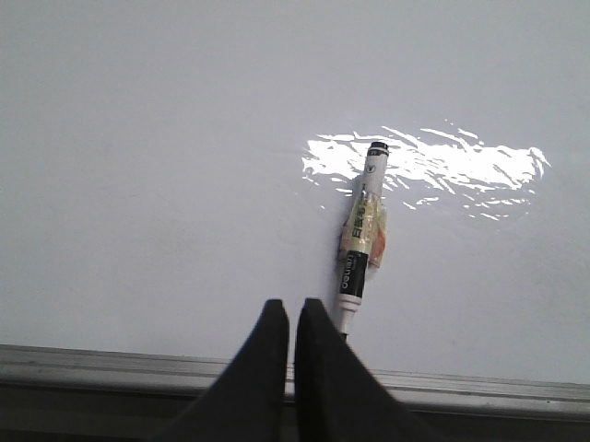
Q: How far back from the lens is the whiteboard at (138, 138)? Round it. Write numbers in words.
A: Thirteen inches.
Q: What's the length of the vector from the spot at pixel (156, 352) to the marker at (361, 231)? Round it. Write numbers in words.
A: Six inches.
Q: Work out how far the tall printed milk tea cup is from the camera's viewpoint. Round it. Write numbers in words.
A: Tall printed milk tea cup not found.
